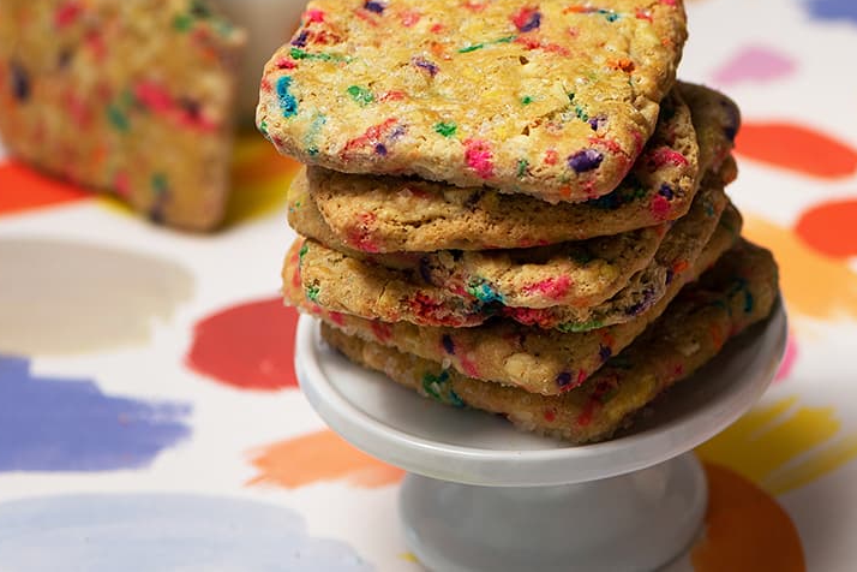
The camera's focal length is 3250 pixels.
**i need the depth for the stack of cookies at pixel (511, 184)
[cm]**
about 55.2 cm

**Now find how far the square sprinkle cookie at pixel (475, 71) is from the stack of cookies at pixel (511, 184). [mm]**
about 30 mm

